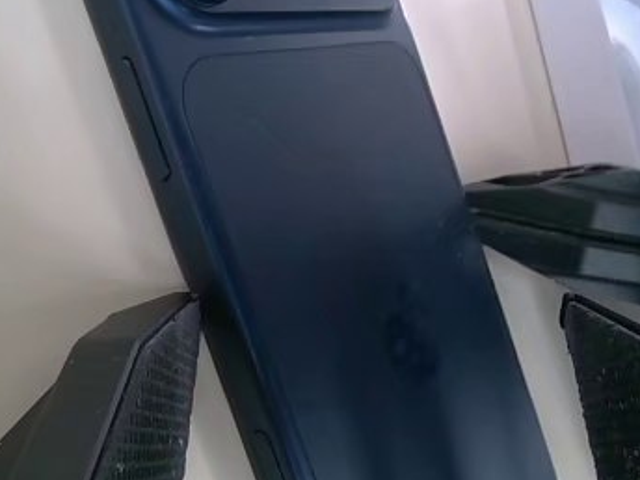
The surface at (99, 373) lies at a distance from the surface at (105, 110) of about 4.6 centimeters.
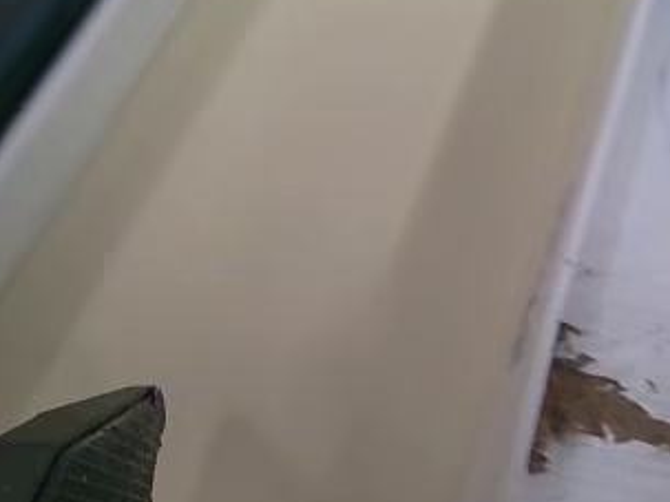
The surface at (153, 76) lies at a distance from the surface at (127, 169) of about 1.7 centimeters.
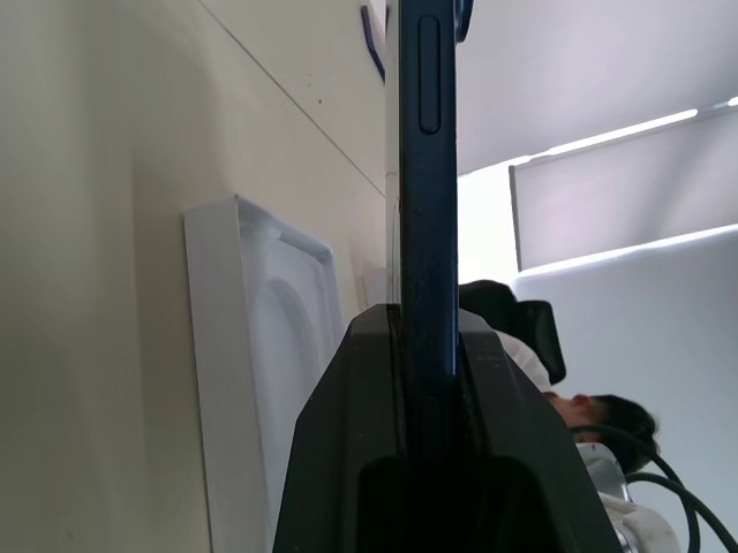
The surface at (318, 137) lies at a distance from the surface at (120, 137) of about 21.5 centimeters.
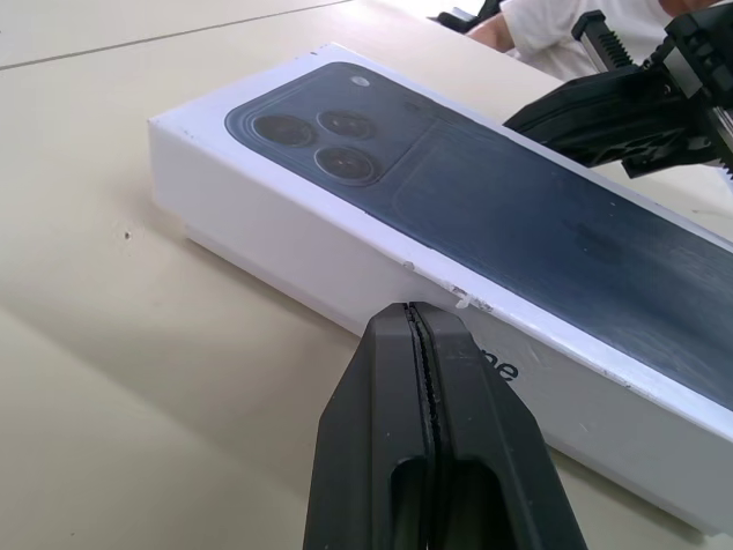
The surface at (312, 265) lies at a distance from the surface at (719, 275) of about 12.8 centimeters.
